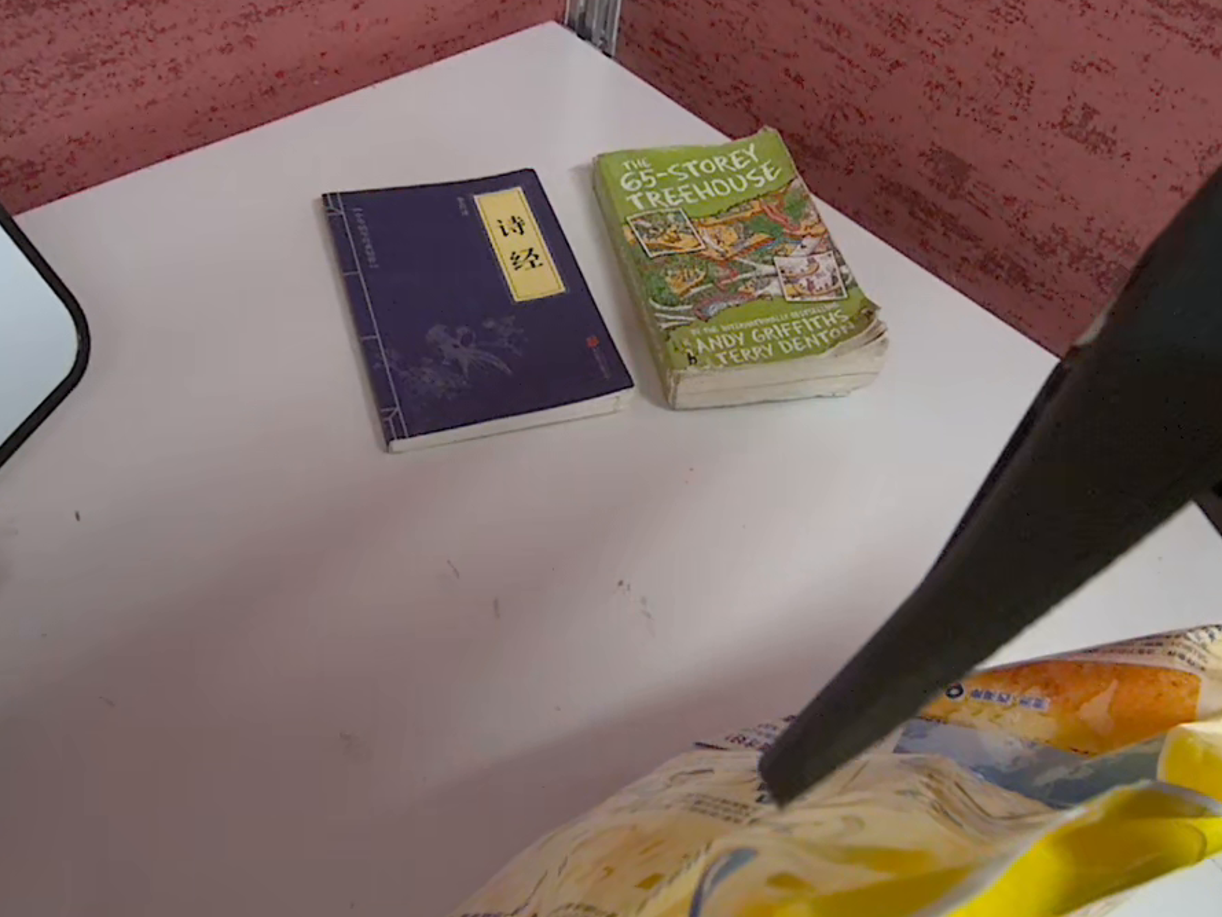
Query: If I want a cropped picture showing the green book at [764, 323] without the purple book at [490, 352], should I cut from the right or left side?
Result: left
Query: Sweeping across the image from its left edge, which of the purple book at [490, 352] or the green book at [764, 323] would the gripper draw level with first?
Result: the purple book
